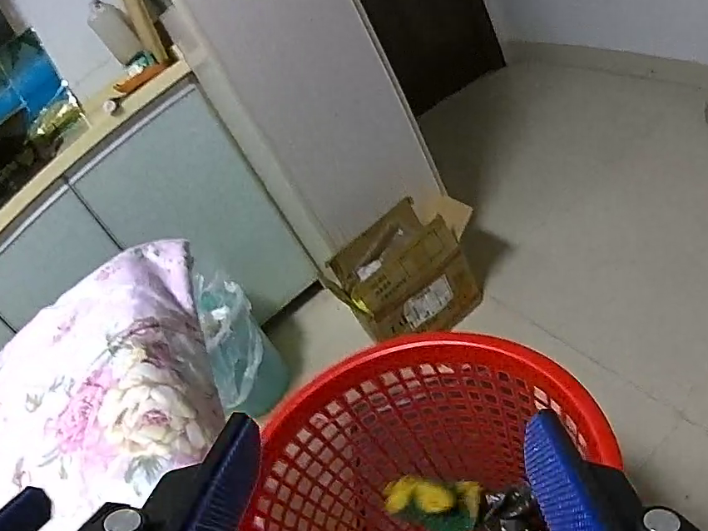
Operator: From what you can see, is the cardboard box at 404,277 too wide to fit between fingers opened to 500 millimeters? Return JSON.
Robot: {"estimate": false}
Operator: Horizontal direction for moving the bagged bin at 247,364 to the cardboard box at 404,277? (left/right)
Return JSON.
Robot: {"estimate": "right"}
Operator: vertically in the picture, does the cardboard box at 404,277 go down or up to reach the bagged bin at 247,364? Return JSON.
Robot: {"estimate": "down"}
